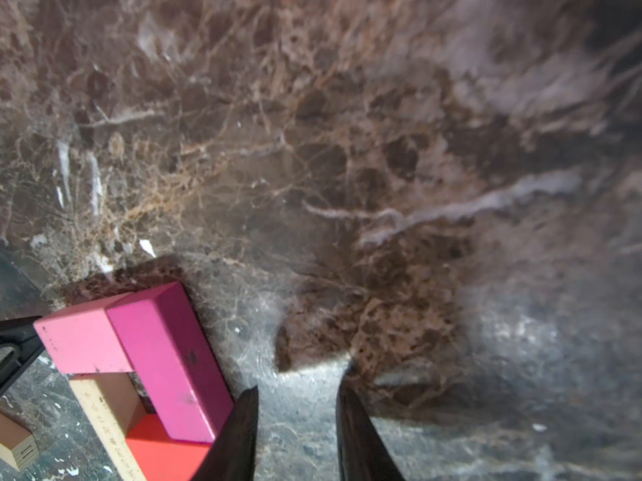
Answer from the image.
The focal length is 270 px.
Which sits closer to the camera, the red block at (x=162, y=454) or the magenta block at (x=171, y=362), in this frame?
the magenta block

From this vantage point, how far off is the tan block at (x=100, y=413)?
12.3 centimetres

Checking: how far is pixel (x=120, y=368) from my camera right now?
10.5 centimetres

